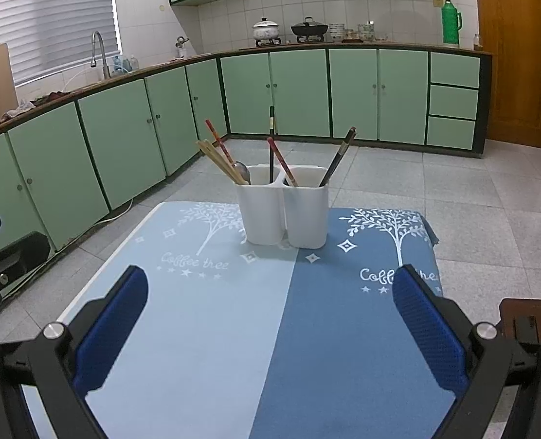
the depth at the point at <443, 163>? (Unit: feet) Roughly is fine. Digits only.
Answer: 6
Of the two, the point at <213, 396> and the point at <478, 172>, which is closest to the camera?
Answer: point at <213, 396>
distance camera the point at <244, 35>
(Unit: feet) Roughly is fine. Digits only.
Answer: 8
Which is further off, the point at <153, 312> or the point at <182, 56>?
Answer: point at <182, 56>
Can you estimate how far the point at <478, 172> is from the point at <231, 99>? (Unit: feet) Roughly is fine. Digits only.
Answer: 7
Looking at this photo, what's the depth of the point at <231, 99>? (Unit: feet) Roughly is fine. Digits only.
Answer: 8
